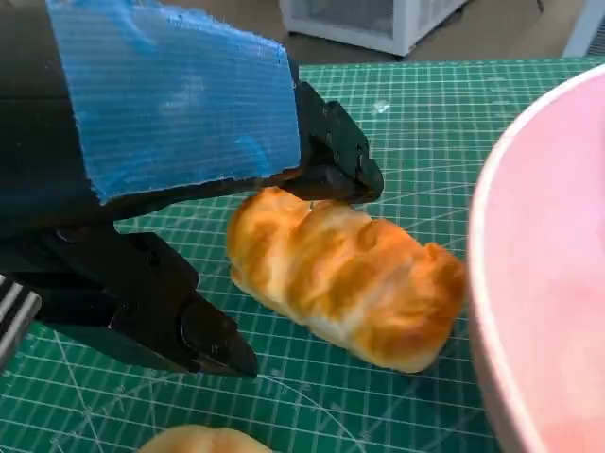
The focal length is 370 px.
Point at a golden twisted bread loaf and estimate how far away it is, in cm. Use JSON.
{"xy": [343, 273], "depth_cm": 15.0}
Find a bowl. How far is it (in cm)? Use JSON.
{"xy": [536, 226], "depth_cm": 13.5}
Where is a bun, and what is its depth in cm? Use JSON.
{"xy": [190, 438], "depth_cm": 12.9}
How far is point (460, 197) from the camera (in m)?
0.217
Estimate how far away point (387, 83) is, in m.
0.294
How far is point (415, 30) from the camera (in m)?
1.332
